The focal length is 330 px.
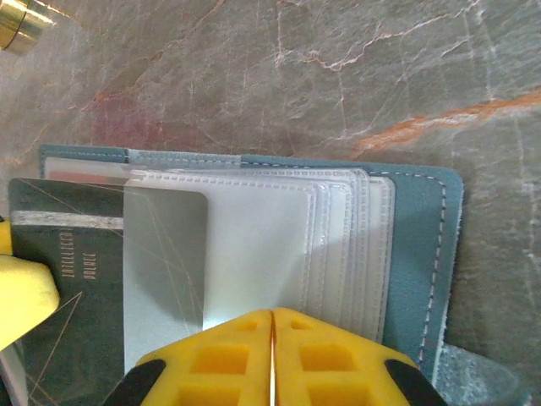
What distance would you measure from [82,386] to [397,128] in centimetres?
12.5

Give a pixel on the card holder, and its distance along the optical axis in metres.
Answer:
(423, 245), 0.077 metres

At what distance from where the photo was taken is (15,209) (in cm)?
9.7

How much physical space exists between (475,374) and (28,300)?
0.369 ft

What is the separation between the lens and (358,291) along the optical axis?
0.081 meters

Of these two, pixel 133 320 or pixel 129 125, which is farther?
pixel 129 125

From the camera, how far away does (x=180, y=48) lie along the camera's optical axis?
16.4 cm

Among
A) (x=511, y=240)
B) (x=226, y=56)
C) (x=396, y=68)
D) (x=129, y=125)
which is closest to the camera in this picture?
(x=511, y=240)

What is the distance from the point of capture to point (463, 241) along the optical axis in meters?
0.077

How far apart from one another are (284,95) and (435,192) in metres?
0.064

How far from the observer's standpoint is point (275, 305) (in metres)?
0.090

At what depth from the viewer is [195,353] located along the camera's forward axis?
0.067 m

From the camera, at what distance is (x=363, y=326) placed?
81 millimetres

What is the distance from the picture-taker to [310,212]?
0.084 metres

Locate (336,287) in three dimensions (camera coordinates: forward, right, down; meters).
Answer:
(0.083, 0.016, 0.022)

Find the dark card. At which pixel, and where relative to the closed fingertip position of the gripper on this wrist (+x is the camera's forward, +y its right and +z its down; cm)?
(68, 280), offset (0.4, -6.1, -1.1)

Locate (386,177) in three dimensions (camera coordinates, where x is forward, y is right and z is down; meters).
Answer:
(0.080, 0.027, -0.006)

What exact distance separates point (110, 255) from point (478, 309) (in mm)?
97

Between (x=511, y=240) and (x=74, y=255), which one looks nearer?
(x=511, y=240)
